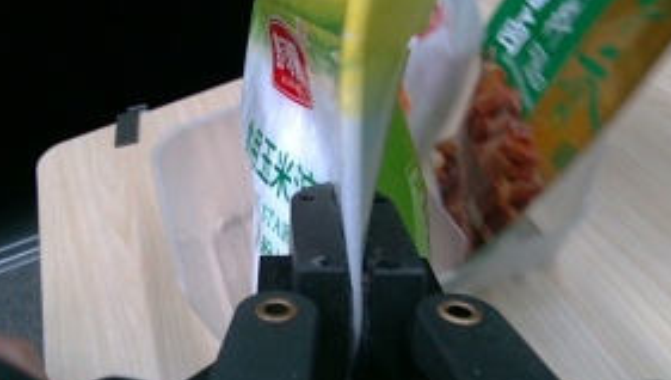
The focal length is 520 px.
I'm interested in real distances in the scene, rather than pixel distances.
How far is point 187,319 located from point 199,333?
15 millimetres

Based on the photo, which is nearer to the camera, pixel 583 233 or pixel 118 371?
pixel 118 371

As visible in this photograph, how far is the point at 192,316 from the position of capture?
338mm

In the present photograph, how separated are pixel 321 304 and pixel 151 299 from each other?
304 millimetres

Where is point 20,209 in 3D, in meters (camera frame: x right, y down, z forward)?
(-0.685, 0.042, 1.060)

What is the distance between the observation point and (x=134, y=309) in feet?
1.129

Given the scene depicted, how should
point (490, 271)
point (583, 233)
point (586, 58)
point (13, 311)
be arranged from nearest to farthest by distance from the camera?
point (586, 58) < point (490, 271) < point (583, 233) < point (13, 311)

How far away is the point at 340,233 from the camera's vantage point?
0.287 ft

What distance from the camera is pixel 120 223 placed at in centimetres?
39.5

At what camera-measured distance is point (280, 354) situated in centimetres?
6.2

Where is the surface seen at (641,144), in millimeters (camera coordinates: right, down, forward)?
(223, -33, 403)

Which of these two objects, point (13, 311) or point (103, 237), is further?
point (13, 311)

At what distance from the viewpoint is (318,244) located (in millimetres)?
83

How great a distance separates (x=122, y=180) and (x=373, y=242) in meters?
0.388

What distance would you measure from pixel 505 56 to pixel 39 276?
3.800 ft

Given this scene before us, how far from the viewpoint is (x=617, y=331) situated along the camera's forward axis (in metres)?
0.312

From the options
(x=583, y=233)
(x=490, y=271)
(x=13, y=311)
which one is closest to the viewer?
(x=490, y=271)

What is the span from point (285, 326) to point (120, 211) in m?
0.376

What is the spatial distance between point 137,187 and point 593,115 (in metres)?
0.333

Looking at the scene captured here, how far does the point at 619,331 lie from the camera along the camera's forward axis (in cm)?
31.2

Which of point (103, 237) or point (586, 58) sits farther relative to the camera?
point (103, 237)

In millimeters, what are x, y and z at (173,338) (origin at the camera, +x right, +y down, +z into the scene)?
(-106, 96, 328)

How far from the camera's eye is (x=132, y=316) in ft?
1.117
